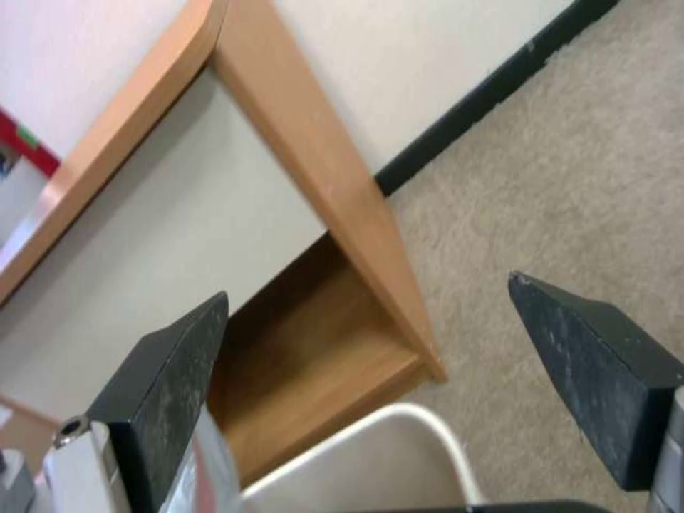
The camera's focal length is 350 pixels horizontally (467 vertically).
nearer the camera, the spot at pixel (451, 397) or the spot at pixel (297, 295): The spot at pixel (451, 397)
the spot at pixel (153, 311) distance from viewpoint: 0.371 meters
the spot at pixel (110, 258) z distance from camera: 0.327 meters
